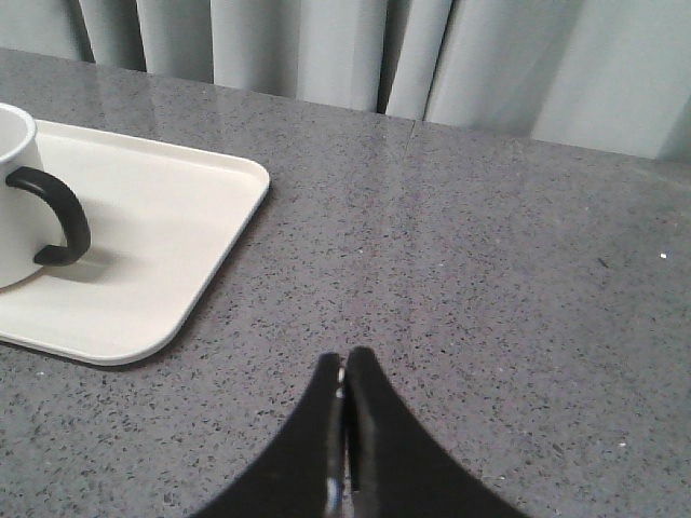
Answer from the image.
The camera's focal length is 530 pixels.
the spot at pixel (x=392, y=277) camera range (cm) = 36.8
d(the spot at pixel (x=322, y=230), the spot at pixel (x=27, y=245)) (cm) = 19.3
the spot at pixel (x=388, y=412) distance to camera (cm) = 8.5
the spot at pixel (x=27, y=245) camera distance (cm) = 32.3
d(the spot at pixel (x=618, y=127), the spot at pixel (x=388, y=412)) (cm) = 54.0
